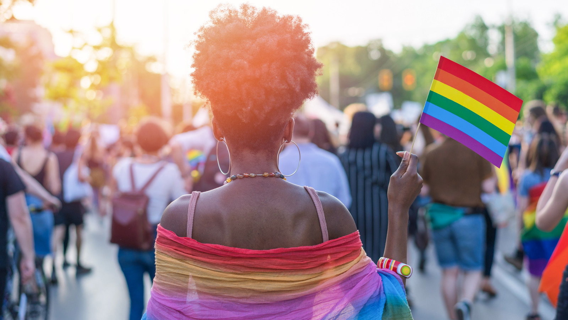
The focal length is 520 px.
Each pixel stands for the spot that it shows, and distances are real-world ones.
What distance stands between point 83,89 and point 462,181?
1787 cm

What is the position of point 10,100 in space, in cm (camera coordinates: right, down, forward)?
(-1397, -304, 2669)

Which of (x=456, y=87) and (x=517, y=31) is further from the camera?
(x=517, y=31)

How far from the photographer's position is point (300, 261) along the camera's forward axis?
1.74 m

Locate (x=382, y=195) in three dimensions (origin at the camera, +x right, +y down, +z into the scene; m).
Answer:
(0.93, 0.34, 4.93)

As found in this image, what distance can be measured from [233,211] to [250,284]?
0.25 meters

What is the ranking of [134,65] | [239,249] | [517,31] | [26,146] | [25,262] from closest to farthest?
[239,249]
[25,262]
[26,146]
[134,65]
[517,31]

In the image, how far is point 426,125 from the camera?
2.13m

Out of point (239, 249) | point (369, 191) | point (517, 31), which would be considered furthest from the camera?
point (517, 31)

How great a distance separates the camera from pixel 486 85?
2176 millimetres

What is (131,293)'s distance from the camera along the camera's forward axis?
167 inches

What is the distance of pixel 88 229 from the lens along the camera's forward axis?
38.1 feet

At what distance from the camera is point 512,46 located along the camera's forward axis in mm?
30375

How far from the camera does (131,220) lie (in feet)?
14.4

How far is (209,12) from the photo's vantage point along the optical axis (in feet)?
6.23

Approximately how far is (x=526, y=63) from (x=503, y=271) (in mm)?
64436

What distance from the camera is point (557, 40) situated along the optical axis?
154 feet

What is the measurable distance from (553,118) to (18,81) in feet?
148

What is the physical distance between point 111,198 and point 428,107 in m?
3.67

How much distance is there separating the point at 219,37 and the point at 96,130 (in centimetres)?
891

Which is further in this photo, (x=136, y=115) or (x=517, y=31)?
(x=517, y=31)

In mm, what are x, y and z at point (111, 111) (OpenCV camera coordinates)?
(-18512, -5186, 56188)
